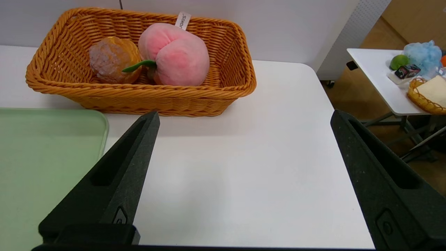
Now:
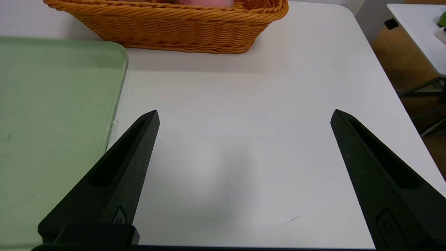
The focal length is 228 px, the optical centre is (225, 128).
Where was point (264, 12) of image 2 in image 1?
[235, 89]
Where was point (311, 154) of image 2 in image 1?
[281, 217]
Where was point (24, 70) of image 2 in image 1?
[2, 143]
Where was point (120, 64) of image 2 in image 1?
[101, 130]
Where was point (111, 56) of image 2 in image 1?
[92, 124]
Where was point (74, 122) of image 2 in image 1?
[54, 197]
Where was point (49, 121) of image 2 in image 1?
[27, 198]
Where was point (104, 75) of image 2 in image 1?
[85, 145]
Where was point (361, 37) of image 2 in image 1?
[322, 95]
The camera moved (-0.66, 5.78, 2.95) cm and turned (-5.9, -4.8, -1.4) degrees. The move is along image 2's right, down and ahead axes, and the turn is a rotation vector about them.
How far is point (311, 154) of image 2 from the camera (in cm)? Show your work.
Match in image 1: (281, 217)
Lens distortion: small
Corrected for the turn = (281, 217) rotated by (5.9, 4.8, 1.4) degrees = (298, 194)
Disparity in y = 194 − 154 = 40 px
Pixels from centre = 194 − 128 = 66 px
Depth = (focal length × move down − pixels from centre × move ahead) ÷ disparity = (228 × 5.78 − 66 × 2.95) ÷ 40 = (1317.84 − 194.7) ÷ 40 = 1123.14 ÷ 40 = 28.1 cm
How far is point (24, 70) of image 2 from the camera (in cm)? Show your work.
Match in image 1: (2, 143)
Lens distortion: small
Corrected for the turn = (2, 143) rotated by (5.9, 4.8, 1.4) degrees = (37, 114)
Disparity in y = 114 − 70 = 44 px
Pixels from centre = 114 − 128 = -14 px
Depth = (focal length × move down − pixels from centre × move ahead) ÷ disparity = (228 × 5.78 − (-14) × 2.95) ÷ 44 = (1317.84 − (-41.3)) ÷ 44 = 1359.14 ÷ 44 = 30.9 cm
